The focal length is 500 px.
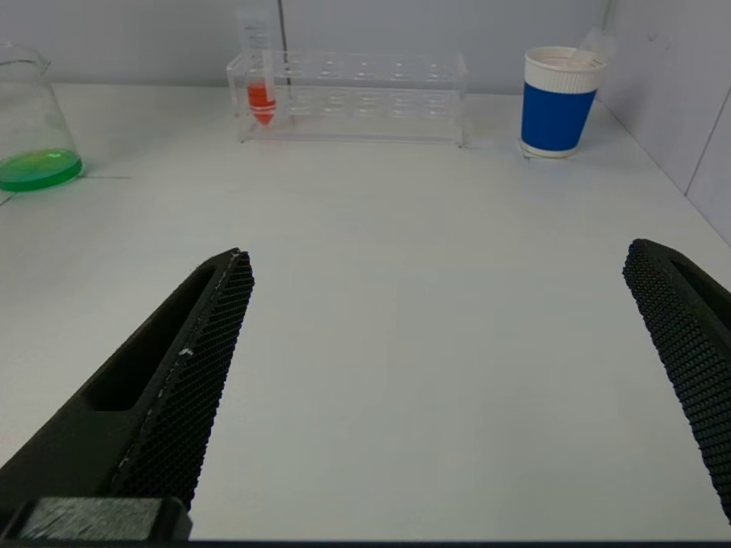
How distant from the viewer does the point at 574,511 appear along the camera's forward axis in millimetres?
211

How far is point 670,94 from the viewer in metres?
0.460

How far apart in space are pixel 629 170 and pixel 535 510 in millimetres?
381

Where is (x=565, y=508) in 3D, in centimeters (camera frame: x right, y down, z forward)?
(8.9, 10.4, 21.2)

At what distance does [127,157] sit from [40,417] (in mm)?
319

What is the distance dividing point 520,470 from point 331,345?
4.94 inches

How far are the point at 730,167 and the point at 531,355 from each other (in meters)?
0.249

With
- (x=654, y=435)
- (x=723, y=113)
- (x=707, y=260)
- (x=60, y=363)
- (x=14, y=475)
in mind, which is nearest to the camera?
(x=14, y=475)

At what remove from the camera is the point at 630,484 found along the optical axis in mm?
219

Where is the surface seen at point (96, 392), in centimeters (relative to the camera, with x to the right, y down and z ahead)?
(-4.4, 1.9, 8.3)

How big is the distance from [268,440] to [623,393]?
0.623ft

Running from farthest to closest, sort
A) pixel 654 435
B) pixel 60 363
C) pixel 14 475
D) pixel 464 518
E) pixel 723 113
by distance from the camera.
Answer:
pixel 723 113
pixel 60 363
pixel 654 435
pixel 464 518
pixel 14 475

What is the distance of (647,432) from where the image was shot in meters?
0.241

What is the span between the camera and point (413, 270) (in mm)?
352

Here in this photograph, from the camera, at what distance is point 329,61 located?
660mm

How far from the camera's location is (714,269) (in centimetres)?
34.8

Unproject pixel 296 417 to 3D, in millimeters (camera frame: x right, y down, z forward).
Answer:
(-35, 74, 257)

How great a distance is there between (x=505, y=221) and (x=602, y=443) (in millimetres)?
208

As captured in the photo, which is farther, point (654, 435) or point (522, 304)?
point (522, 304)

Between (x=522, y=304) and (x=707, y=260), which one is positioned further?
(x=707, y=260)

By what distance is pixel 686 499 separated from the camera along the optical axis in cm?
21.2

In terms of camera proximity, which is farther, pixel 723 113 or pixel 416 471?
pixel 723 113

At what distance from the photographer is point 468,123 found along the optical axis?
1.860ft
